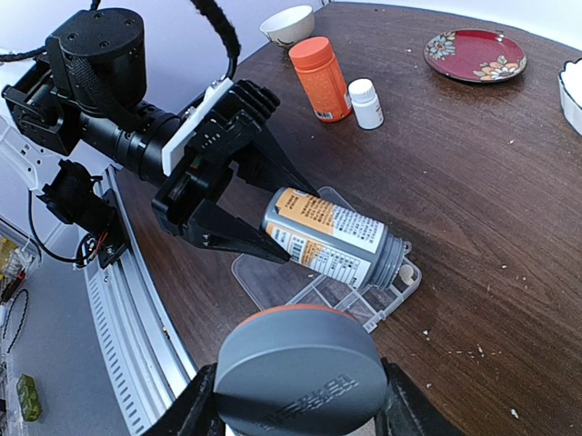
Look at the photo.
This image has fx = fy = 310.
Q1. When you look at this picture and think about how far things are from the camera, which would you say is nearer, the surface at (45,198) or the surface at (115,413)?
A1. the surface at (115,413)

Q2. Depth of the surface at (349,39) minus depth of the surface at (491,235)?
A2. approximately 11 in

Q3. The small white bottle at (366,103) is how far from the camera?
A3. approximately 13 in

Q4. Need depth of the surface at (401,74) from the camera.
A4. approximately 16 in

Q5. The small white bottle at (366,103) is how far from the surface at (115,413)?
A5. approximately 19 in

Q6. What's the z-distance of the orange bottle at (320,78) from the camera?
A6. approximately 14 in

Q7. Measure how far the orange bottle at (320,78) and the surface at (516,232) are from each other.
A7. approximately 11 in

